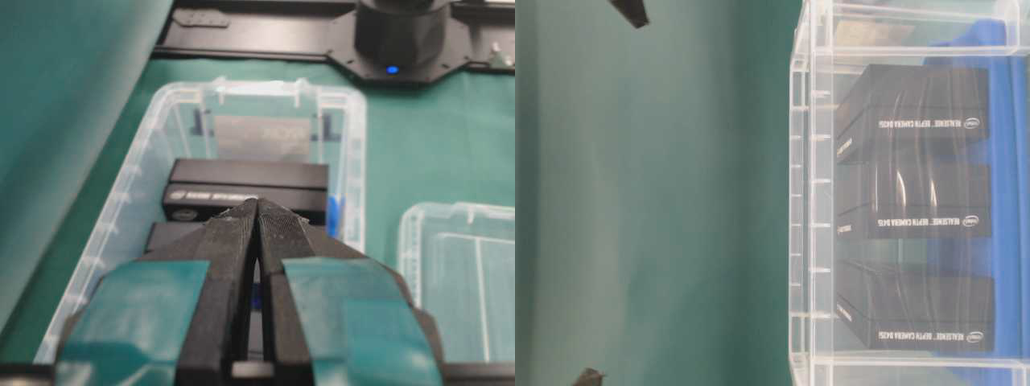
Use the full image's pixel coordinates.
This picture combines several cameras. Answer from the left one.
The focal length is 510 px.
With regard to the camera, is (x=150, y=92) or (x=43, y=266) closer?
(x=43, y=266)

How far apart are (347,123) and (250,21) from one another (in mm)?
460

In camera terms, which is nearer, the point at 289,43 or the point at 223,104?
the point at 223,104

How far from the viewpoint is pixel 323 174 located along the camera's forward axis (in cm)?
44.4

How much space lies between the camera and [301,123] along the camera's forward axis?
0.471 meters

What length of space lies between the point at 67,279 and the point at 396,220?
0.348 meters

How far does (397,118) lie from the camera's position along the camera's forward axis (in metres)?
0.654

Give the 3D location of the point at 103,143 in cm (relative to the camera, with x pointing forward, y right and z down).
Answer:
(65.6, -18.4, -5.9)

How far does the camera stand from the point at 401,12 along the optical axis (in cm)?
65.4

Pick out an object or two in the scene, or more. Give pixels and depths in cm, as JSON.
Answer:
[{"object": "lid", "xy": [464, 274], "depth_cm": 48.8}, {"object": "box", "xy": [121, 194], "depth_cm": 38.7}]

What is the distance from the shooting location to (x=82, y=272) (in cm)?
34.0

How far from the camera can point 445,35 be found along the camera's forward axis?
0.704m

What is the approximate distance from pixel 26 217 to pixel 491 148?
52.9 cm

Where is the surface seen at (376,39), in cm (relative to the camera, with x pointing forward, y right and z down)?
(68.8, 17.4, -20.2)

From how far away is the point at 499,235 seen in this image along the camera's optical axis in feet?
1.689

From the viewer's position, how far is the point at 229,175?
450mm

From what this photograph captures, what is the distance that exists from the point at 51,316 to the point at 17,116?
0.650ft

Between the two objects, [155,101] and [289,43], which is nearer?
[155,101]
